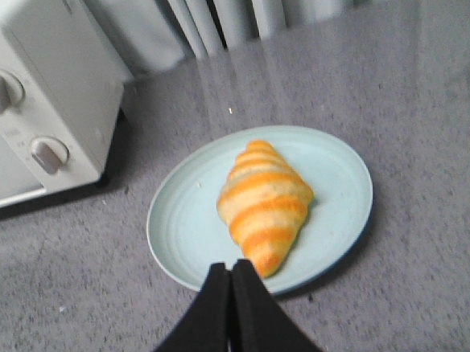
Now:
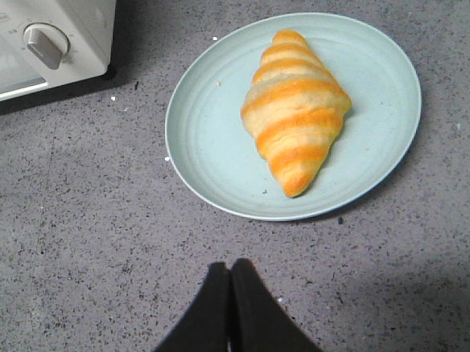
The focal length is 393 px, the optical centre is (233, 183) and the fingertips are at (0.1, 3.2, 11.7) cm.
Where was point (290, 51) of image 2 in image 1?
[258, 153]
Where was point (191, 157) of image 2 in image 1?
[171, 246]
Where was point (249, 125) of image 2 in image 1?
[223, 214]
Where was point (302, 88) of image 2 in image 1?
[267, 179]
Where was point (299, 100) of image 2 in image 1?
[265, 189]
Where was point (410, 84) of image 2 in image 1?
[363, 177]
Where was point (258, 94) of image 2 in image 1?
[230, 186]
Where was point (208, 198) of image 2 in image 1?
[183, 281]
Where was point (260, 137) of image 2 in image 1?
[232, 223]
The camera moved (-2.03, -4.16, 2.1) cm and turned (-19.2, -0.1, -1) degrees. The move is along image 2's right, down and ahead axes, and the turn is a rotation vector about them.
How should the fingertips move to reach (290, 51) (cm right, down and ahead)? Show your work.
Same point in image 1: (258, 153)
Lens distortion: small
Corrected for the turn = (258, 153) rotated by (19.2, 0.1, 1) degrees = (263, 12)
Disparity in y = 12 − 51 = -39 px
Pixels from centre = 12 − 183 = -171 px
Depth = (focal length × move down − pixels from centre × move ahead) / disparity = (393 × (-4.16) − (-171) × 2.1) / (-39) = (-1634.88 − (-359.1)) / (-39) = -1275.78 / (-39) = 32.7 cm
Right of the camera = (x − centre x) × depth / focal length = (290 − 233) × 32.7 / 393 = 4.7 cm
Down from the camera = (y − centre y) × depth / focal length = (51 − 183) × 32.7 / 393 = -11.0 cm
Offset = (right, down, depth) − fingertips = (4.7, -11.0, 32.7) − (0.1, 3.2, 11.7) = (4.6, -14.2, 21.0) cm
Would the fingertips close on that exact spot? no
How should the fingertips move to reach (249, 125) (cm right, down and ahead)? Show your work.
Same point in image 1: (223, 214)
Lens distortion: small
Corrected for the turn = (223, 214) rotated by (19.2, 0.1, 1) degrees = (224, 80)
Disparity in y = 80 − 125 = -45 px
Pixels from centre = 80 − 183 = -103 px
Depth = (focal length × move down − pixels from centre × move ahead) / disparity = (393 × (-4.16) − (-103) × 2.1) / (-45) = (-1634.88 − (-216.3)) / (-45) = -1418.58 / (-45) = 31.5 cm
Right of the camera = (x − centre x) × depth / focal length = (249 − 233) × 31.5 / 393 = 1.3 cm
Down from the camera = (y − centre y) × depth / focal length = (125 − 183) × 31.5 / 393 = -4.6 cm
Offset = (right, down, depth) − fingertips = (1.3, -4.6, 31.5) − (0.1, 3.2, 11.7) = (1.2, -7.8, 19.8) cm
Would the fingertips close on that exact spot? no
